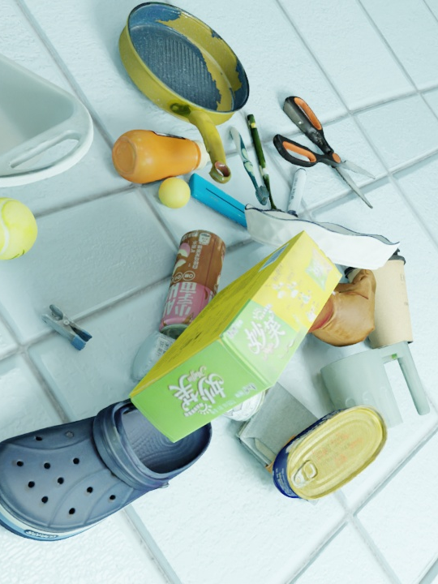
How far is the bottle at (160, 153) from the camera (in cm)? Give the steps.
Opposite edges: (114, 166), (203, 145)
Physical size parallel to the image plane ≈ 11.9 cm
Apparent size = √((203 - 114)² + (166 - 145)²) = 91 px
Focal length ≈ 740 px
Distance = focal length × physical size / apparent size = 740 × 11.9 / 91 = 96.8 cm
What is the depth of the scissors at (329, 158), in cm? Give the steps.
Opposite edges: (282, 108), (373, 206)
Physical size parallel to the image plane ≈ 21.4 cm
Apparent size = √((373 - 282)² + (206 - 108)²) = 134 px
Distance = focal length × physical size / apparent size = 740 × 21.4 / 134 = 118.2 cm
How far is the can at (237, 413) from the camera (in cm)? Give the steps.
Opposite edges: (137, 351), (262, 401)
Physical size parallel to the image plane ≈ 15.4 cm
Apparent size = √((262 - 137)² + (401 - 351)²) = 135 px
Distance = focal length × physical size / apparent size = 740 × 15.4 / 135 = 84.4 cm
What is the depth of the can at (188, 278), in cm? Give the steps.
Opposite edges: (202, 230), (175, 338)
Physical size parallel to the image plane ≈ 13.5 cm
Apparent size = √((202 - 175)² + (338 - 230)²) = 111 px
Distance = focal length × physical size / apparent size = 740 × 13.5 / 111 = 90.0 cm
